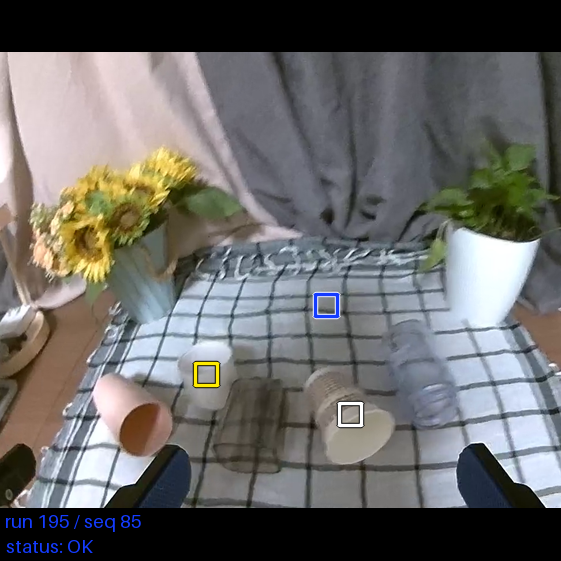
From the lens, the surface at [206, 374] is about 37.4 cm away.
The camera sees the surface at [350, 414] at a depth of 30.4 cm.
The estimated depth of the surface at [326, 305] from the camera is 55.9 cm.
